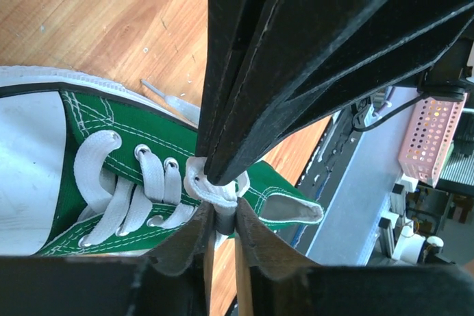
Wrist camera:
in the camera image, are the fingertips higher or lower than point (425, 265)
higher

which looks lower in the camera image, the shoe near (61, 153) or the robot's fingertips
the robot's fingertips

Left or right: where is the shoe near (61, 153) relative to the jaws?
left

